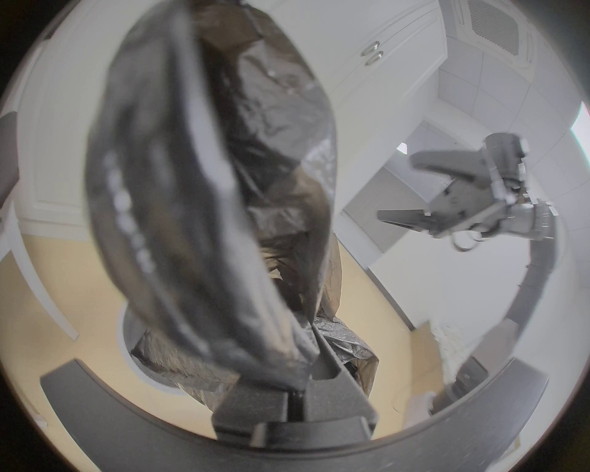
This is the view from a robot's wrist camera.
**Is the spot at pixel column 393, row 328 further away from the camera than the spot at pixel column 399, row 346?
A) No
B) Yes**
B)

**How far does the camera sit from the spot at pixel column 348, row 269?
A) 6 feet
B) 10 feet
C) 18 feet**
A)

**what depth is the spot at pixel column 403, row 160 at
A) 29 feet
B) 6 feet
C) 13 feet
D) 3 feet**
C)

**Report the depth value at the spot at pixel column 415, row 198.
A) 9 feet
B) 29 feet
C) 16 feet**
C)

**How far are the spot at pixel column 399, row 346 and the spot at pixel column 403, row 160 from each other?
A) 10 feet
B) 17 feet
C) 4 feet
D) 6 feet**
B)

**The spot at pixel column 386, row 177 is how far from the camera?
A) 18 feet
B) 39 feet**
A)

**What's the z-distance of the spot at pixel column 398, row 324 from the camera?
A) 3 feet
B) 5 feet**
B)

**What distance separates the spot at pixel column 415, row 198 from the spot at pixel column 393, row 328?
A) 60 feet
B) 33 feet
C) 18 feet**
C)

